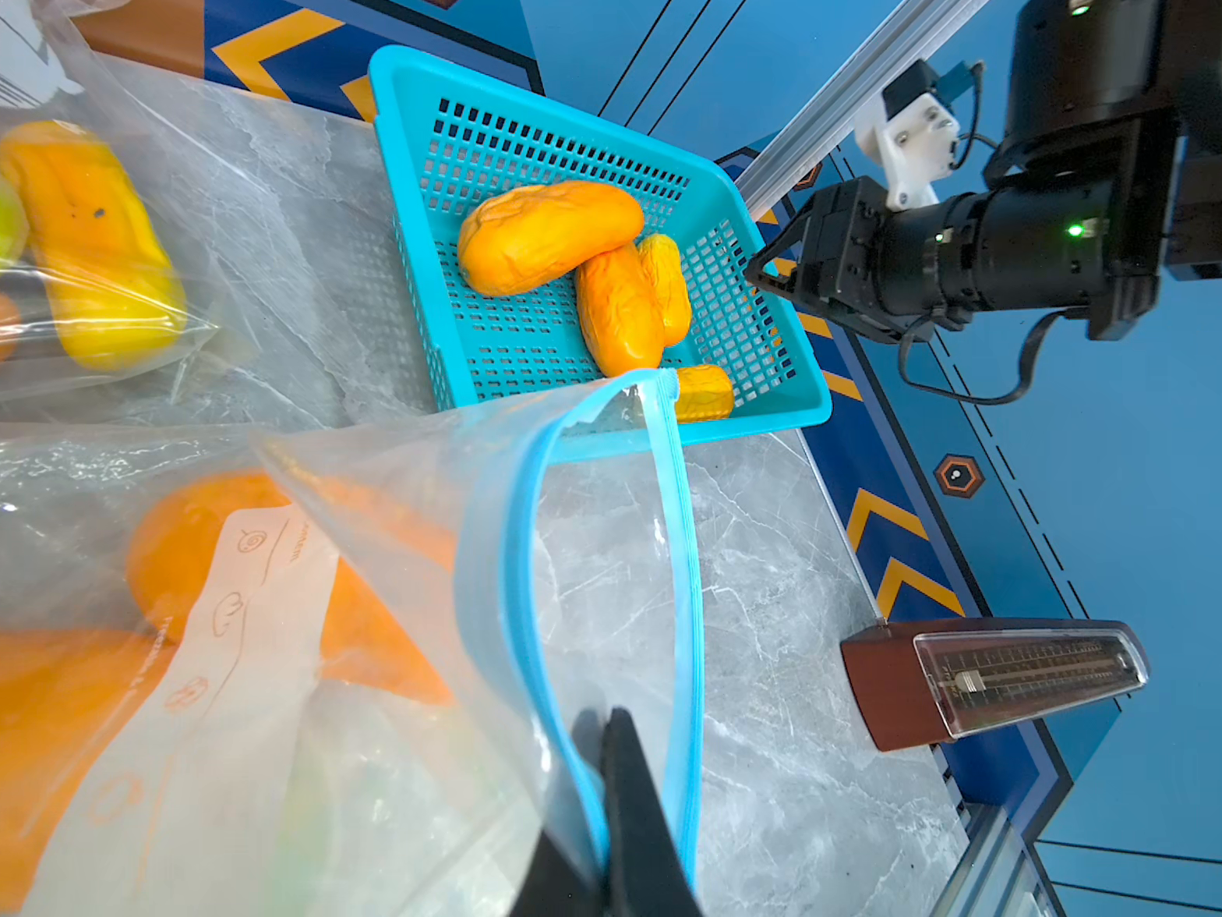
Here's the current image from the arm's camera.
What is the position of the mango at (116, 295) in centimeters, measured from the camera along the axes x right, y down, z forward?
(-22.2, -6.1, 23.7)
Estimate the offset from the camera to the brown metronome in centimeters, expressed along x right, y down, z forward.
(29.6, 19.1, 44.8)
